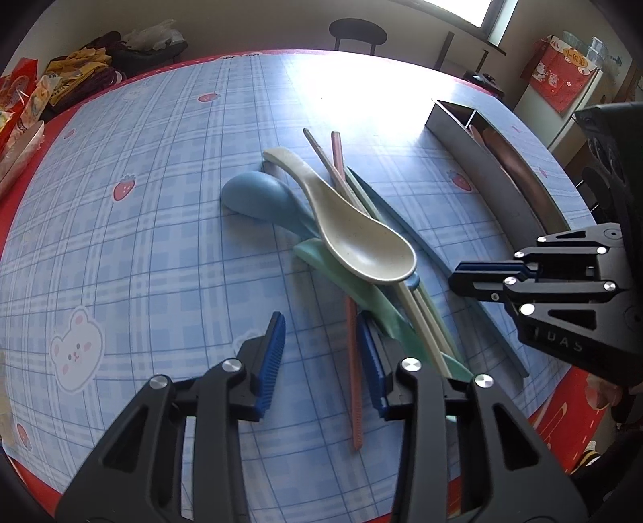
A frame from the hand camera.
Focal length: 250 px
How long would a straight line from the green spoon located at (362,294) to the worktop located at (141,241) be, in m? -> 0.152 meters
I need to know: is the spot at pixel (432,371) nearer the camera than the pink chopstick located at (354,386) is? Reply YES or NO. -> YES
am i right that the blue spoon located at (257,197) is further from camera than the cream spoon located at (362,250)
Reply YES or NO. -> YES
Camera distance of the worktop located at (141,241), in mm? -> 142 millimeters
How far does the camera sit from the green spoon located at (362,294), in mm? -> 121 millimeters
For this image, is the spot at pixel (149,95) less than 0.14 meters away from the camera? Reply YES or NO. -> NO
